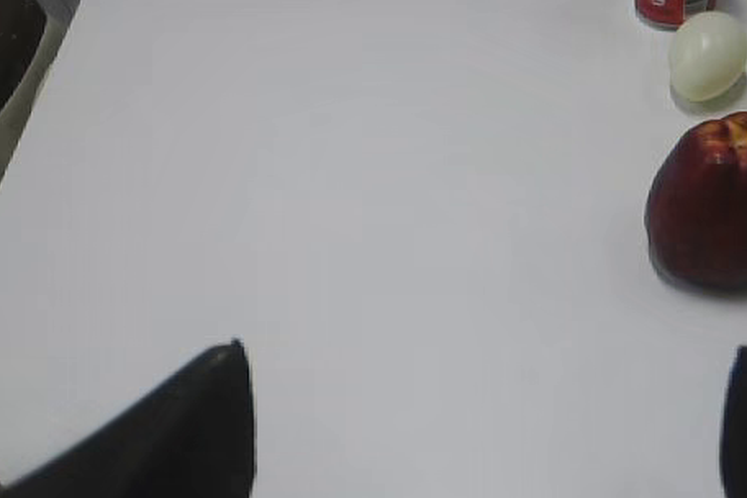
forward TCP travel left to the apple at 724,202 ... 24 cm
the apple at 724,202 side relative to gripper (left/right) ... right
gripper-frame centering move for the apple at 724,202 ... 11 cm to the right, 6 cm down
